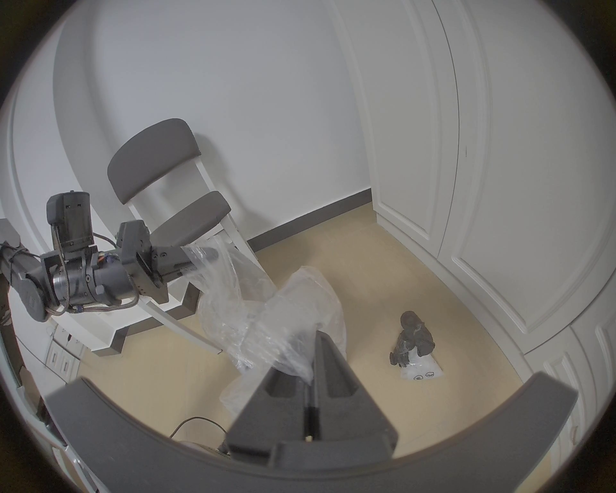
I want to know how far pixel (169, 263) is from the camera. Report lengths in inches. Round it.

5 in.

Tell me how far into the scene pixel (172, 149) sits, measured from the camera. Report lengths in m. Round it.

Maybe 0.46 m.

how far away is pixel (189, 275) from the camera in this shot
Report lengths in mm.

Approximately 145 mm.

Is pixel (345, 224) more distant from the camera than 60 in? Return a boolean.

False

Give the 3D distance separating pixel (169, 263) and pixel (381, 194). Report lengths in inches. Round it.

29 in

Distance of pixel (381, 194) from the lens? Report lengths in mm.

The depth is 658 mm.

